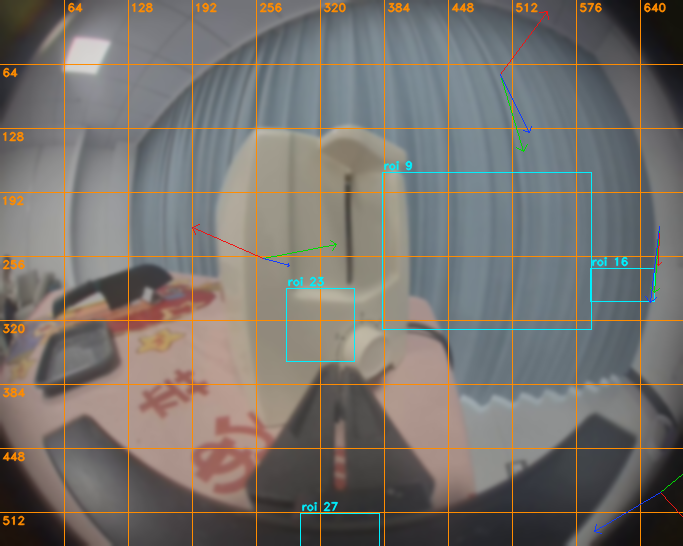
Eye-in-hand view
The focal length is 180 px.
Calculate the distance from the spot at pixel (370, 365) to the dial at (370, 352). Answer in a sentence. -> Taking depth into account, the spot at pixel (370, 365) and the dial at (370, 352) are 0.009 m apart.
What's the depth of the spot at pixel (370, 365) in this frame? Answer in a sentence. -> Looking through the camera, the spot at pixel (370, 365) is about 0.097 m away.
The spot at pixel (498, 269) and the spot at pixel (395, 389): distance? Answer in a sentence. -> The spot at pixel (395, 389) lies at a distance from the spot at pixel (498, 269) of about 0.881 m.
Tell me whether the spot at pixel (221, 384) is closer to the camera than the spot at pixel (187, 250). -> Yes.
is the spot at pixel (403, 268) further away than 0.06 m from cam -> Yes.
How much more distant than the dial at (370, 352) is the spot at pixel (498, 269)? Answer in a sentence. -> The front-to-back separation from the dial at (370, 352) back to the spot at pixel (498, 269) is 0.585 m.
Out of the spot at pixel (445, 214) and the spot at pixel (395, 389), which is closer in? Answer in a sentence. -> Comparing how far the spot at pixel (445, 214) and the spot at pixel (395, 389) are from the camera, the nearer is the spot at pixel (395, 389).
